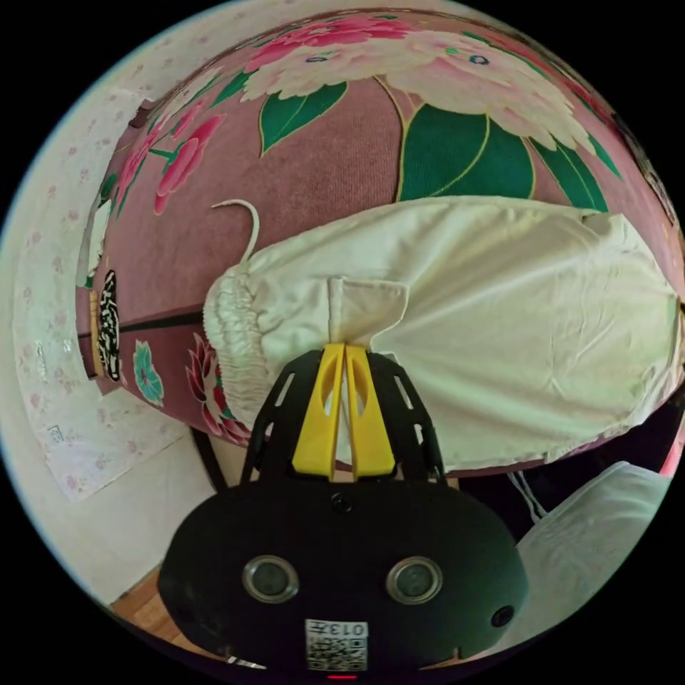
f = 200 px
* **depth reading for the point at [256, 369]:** 16.2 cm
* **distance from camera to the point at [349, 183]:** 15.6 cm
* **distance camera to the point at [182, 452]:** 118.6 cm
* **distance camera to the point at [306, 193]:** 16.7 cm
